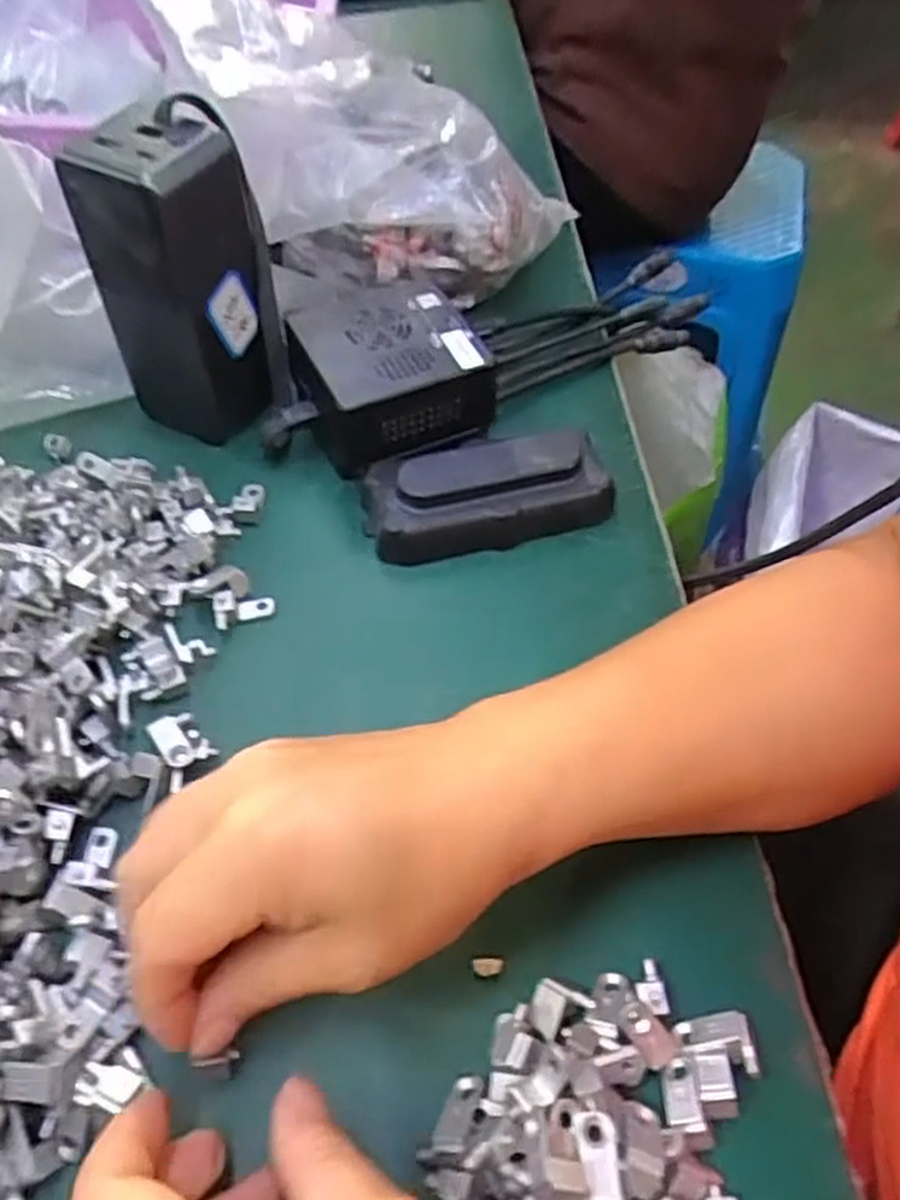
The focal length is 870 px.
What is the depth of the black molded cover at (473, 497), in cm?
39.1
